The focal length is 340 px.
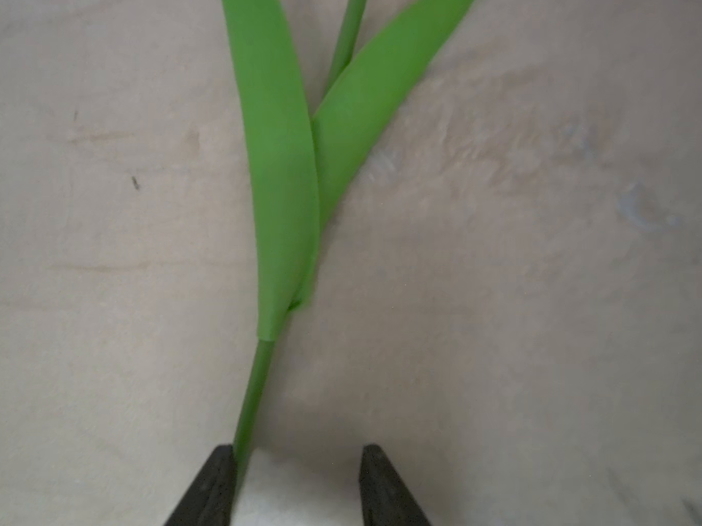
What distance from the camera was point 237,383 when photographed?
0.10 meters

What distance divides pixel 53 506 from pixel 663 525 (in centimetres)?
18.0

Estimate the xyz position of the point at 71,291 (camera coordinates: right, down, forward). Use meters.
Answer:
(-0.099, 0.009, 0.108)

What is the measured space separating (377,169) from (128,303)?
92 millimetres

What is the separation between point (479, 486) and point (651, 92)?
11.0cm

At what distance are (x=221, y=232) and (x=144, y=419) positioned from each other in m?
0.06

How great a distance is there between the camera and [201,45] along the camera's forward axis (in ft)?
0.37

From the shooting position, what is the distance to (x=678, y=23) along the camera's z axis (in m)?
0.11

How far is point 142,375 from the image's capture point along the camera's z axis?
105 mm

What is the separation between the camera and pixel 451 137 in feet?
0.35

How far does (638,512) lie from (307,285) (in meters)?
0.10

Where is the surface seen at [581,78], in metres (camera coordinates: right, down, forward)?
(0.062, -0.047, 0.107)

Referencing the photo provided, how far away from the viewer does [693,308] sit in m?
0.10

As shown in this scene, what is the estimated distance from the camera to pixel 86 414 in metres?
0.10

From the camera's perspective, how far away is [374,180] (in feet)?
0.35

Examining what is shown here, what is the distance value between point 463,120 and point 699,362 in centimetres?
8.3

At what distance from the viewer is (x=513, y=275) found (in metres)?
0.10

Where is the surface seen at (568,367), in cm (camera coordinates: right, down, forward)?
(5.6, 2.6, 10.1)
